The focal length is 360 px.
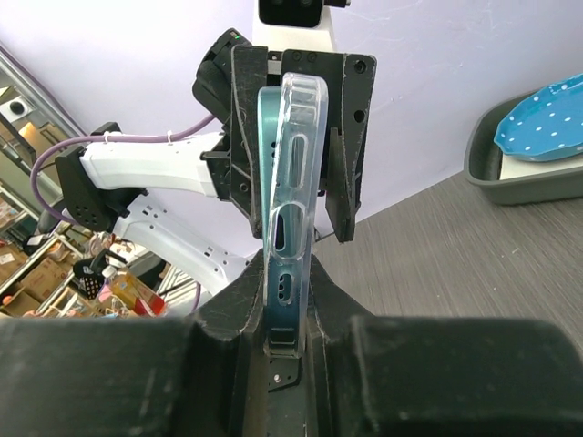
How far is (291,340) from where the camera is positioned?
0.093 meters

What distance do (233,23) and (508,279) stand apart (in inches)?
23.69

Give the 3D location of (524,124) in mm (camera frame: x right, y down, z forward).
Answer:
(388, -157, 592)

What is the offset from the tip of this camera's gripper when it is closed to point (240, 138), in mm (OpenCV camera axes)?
(-31, -70, 86)

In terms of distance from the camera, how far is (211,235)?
90.5cm

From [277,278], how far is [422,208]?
0.628m

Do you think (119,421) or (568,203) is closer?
(119,421)

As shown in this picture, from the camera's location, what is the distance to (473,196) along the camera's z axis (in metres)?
0.610

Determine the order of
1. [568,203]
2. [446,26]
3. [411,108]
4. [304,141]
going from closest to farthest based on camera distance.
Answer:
[304,141], [568,203], [446,26], [411,108]

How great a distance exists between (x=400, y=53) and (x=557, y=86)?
0.265 metres

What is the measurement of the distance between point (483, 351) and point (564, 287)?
48.2 cm

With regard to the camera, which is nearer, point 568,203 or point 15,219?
point 568,203

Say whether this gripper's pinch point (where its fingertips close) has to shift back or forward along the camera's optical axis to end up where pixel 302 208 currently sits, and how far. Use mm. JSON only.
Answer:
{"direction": "back", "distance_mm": 66}

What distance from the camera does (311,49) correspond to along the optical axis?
0.231m

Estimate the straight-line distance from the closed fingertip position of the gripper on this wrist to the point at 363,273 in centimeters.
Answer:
50.1

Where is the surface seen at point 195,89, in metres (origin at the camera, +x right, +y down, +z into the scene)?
(-0.090, -0.118, 0.327)

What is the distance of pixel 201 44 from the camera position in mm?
659

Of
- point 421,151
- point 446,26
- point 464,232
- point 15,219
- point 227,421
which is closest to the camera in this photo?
point 227,421

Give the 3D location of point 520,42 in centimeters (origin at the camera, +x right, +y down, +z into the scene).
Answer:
(39.7, -30.7, 61.6)

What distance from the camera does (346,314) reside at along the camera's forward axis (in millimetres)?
82

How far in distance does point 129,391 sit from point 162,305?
1048 millimetres

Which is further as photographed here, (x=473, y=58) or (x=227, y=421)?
(x=473, y=58)

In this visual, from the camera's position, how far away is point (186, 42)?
2.161 ft

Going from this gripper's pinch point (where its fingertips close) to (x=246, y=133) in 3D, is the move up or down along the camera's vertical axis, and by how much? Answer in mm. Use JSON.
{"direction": "up", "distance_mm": 68}

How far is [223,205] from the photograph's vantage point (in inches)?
33.52

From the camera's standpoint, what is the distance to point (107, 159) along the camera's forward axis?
1.354 feet

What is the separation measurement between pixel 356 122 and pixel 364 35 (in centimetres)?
49.9
